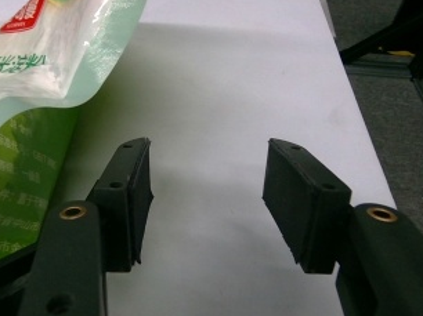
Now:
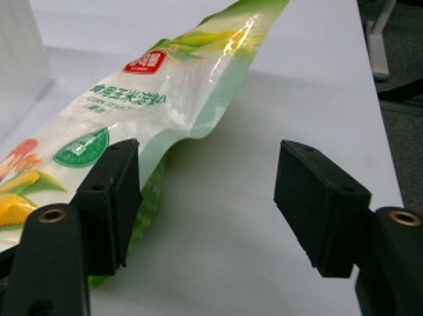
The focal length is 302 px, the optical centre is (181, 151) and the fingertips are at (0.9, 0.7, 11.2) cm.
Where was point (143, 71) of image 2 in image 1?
[19, 27]
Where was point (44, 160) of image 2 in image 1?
out of view
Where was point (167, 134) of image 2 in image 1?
[9, 105]
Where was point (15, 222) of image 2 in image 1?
out of view
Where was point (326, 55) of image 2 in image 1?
[272, 2]
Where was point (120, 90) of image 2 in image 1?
out of view
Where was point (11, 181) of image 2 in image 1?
out of view
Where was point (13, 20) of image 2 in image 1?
out of view
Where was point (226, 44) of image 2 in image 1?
out of view
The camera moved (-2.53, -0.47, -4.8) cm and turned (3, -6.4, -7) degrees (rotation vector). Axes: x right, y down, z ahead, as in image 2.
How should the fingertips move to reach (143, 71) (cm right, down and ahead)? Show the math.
In image 1: (19, 27)
Lens distortion: small
Without the rotation = (19, 27) rotated by (-3, 6.4, 7) degrees = (77, 35)
Parallax in x = 77 - 143 = -66 px
Pixels from centre = 77 - 181 = -104 px
Depth = (focal length * move right - pixels from centre * move ahead) / parallax = (302 * (-2.53) - (-104) * (-4.8)) / (-66) = (-764.06 - 499.2) / (-66) = -1263.26 / (-66) = 19.1 cm
Right of the camera = (x - centre x) * depth / focal length = (143 - 181) * 19.1 / 302 = -2.4 cm
Down from the camera = (y - centre y) * depth / focal length = (71 - 151) * 19.1 / 302 = -5.1 cm
Offset = (right, down, depth) - fingertips = (-2.4, -5.1, 19.1) - (0.9, 0.7, 11.2) = (-3.3, -5.8, 7.9) cm
Between the fingers? no
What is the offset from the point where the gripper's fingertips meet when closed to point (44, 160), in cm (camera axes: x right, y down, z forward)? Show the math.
In image 1: out of view, so can't triangulate
Estimated depth: about 14.2 cm
Right of the camera = (x - centre x) * depth / focal length = (44 - 181) * 14.2 / 302 = -6.4 cm
Down from the camera = (y - centre y) * depth / focal length = (160 - 151) * 14.2 / 302 = 0.4 cm
Offset = (right, down, depth) - fingertips = (-6.4, 0.4, 14.2) - (0.9, 0.7, 11.2) = (-7.3, -0.3, 3.0) cm
Between the fingers? no
